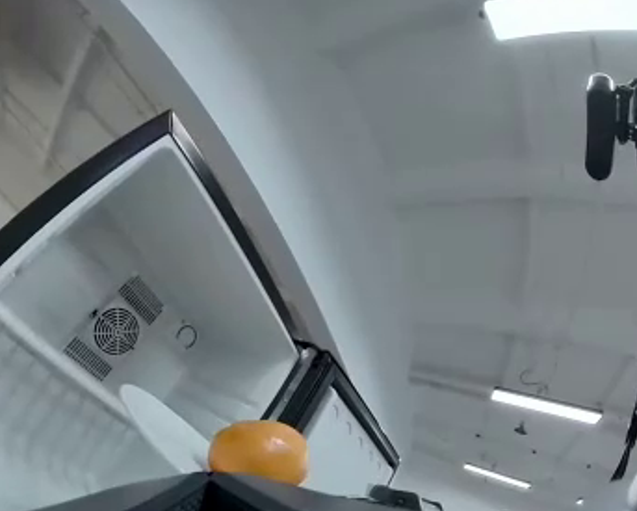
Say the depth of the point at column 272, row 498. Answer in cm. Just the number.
6.7
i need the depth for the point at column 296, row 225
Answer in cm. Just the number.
176.5
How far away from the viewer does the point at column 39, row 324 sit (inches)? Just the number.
10.3
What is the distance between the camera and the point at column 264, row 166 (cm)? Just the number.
157.4
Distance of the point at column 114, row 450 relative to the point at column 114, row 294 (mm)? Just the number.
295
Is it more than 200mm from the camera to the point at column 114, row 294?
Yep.
